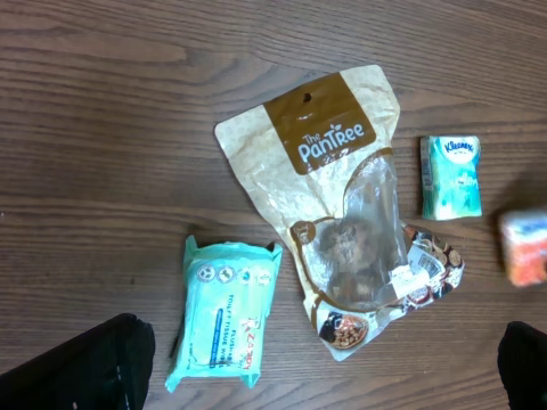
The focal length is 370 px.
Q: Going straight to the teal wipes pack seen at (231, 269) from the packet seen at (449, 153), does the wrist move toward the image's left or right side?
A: Left
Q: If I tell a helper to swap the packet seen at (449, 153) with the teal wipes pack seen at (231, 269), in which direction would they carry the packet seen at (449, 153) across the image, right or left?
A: Left
